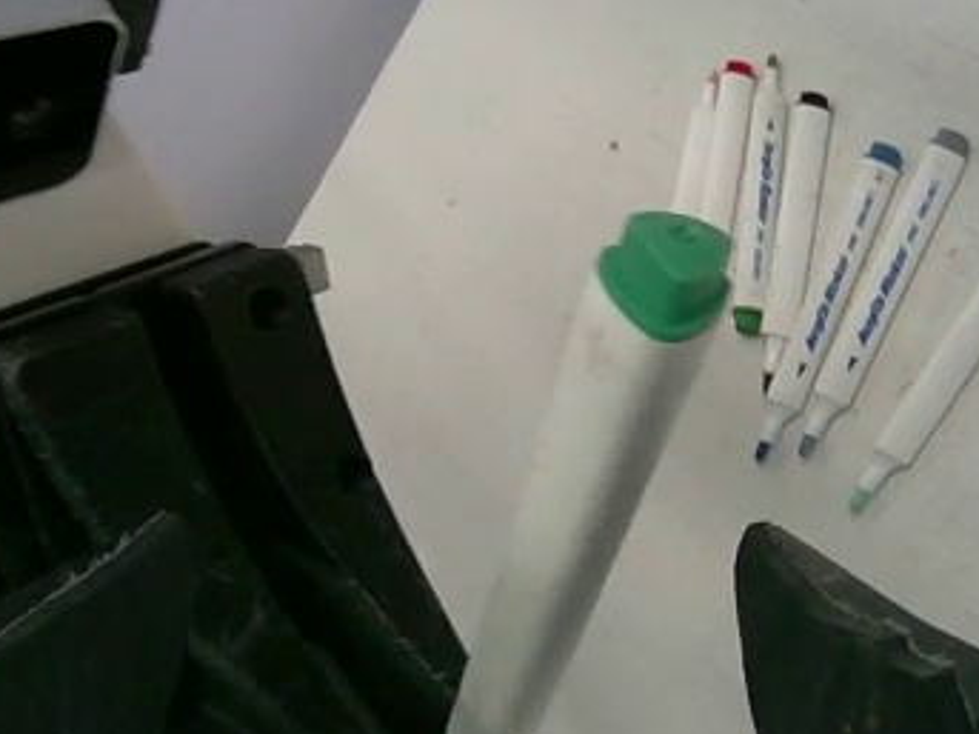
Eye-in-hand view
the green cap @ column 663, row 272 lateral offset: 0.8 inches to the right.
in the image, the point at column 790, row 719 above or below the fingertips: Below.
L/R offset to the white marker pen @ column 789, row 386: 3.9 inches to the right.
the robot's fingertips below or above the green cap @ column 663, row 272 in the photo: Below.
